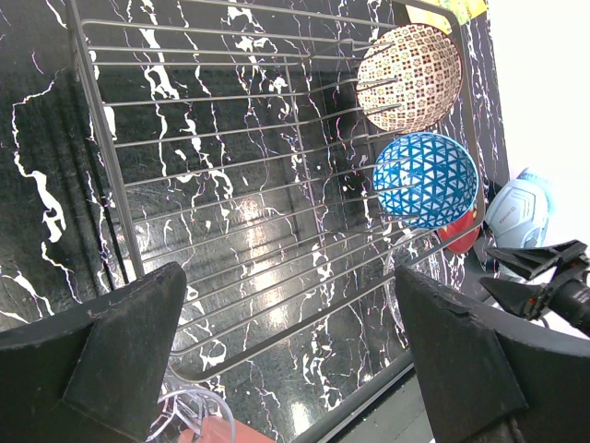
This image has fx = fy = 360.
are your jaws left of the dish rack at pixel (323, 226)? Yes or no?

yes

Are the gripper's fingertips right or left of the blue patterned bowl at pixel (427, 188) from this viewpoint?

left

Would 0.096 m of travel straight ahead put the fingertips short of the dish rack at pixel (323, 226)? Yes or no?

yes

